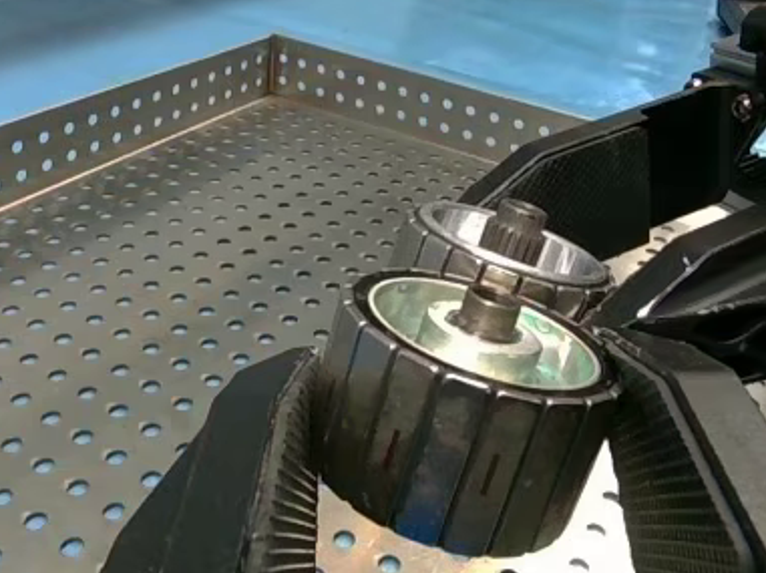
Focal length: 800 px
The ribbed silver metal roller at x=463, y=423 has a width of 3.1 cm.
